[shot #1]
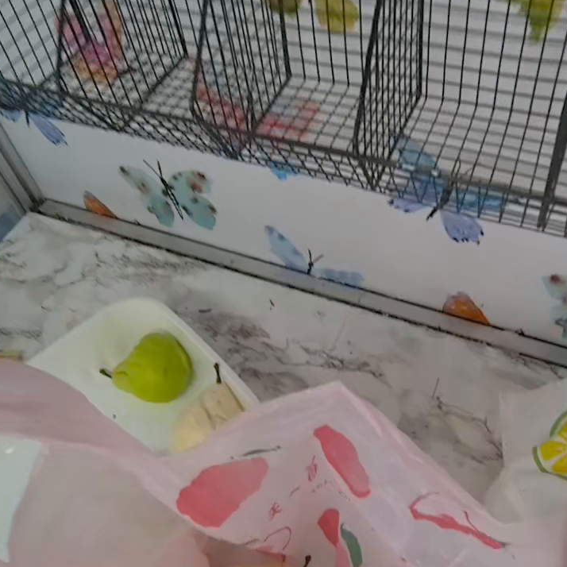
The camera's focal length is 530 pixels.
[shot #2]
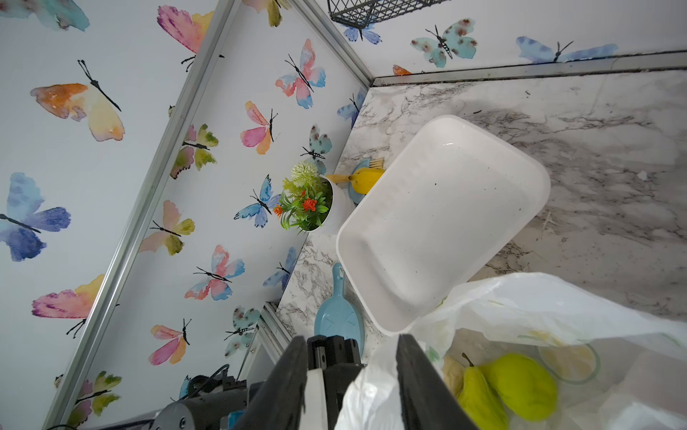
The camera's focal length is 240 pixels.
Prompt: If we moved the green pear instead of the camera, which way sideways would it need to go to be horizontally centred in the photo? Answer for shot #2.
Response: left

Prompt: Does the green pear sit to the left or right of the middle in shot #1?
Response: left

